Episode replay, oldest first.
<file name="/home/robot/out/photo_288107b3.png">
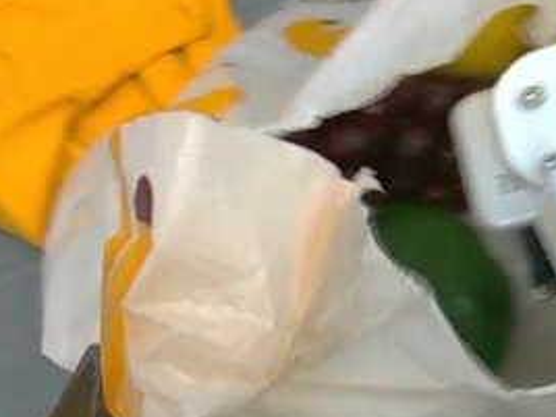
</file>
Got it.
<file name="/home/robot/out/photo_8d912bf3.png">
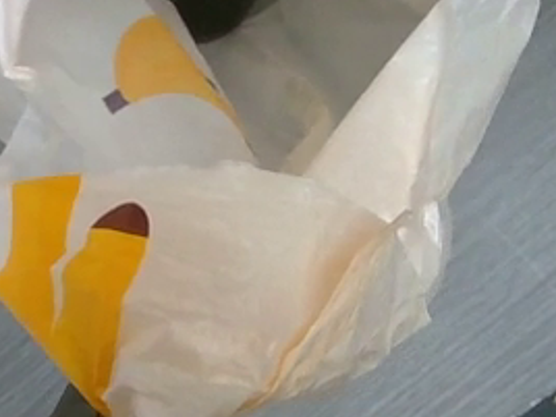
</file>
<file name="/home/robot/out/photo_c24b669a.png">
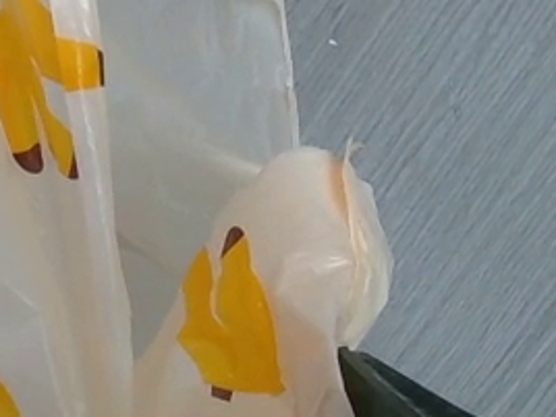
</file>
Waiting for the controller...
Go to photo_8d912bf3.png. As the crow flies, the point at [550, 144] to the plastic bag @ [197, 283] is 27 cm.
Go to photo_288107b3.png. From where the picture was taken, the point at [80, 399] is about 11 cm away.
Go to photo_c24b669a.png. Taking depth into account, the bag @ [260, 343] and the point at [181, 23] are 21 cm apart.
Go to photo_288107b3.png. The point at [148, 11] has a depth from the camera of 51 cm.
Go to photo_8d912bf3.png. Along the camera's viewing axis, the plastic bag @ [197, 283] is 10 cm out.
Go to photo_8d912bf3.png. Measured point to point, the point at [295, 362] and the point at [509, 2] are 9 cm apart.
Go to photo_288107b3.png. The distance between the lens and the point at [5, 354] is 44 cm.
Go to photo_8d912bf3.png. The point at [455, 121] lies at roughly 16 cm from the camera.
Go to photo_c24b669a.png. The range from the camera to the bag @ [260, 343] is 14 cm.
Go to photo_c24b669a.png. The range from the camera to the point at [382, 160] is 34 cm.
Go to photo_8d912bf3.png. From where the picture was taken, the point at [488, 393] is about 35 cm away.
